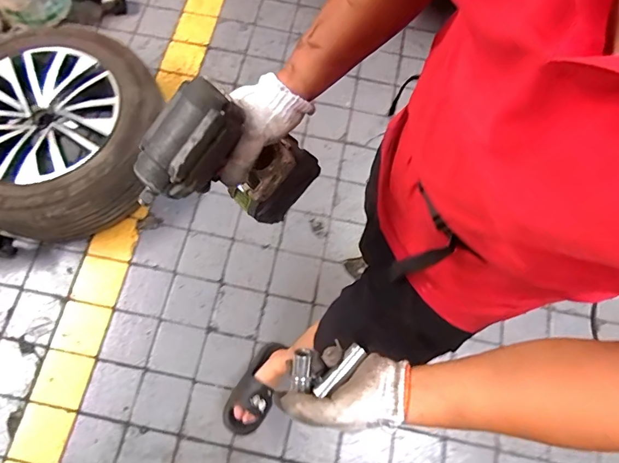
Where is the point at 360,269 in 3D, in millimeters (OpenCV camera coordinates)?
(170, 128, 1375)

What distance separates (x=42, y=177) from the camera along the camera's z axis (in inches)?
47.98

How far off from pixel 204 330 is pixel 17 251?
0.709 metres

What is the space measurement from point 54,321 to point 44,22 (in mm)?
1302

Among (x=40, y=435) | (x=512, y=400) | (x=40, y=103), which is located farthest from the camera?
(x=40, y=103)

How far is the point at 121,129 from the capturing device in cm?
123.2

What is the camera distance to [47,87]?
4.434ft

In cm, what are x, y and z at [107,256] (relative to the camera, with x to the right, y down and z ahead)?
(-68.1, 8.4, 138.0)

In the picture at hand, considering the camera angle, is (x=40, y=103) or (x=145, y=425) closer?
(x=145, y=425)

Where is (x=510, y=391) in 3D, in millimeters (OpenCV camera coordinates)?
(185, 148, 377)

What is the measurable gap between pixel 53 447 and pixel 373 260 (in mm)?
1141

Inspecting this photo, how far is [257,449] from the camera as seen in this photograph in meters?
1.191

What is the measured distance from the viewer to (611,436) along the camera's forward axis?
325mm

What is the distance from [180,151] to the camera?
377mm

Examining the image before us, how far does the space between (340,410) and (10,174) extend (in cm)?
133.9

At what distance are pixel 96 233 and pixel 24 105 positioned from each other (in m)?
0.482

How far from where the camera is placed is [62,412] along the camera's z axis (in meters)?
1.223

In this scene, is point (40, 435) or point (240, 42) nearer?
point (40, 435)

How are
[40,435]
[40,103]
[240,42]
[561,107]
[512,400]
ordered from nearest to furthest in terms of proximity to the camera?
[561,107] < [512,400] < [40,435] < [40,103] < [240,42]

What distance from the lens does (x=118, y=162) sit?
122.7 cm

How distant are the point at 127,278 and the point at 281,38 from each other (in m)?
1.101

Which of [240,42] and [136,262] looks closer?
[136,262]

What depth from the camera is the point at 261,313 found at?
1318mm
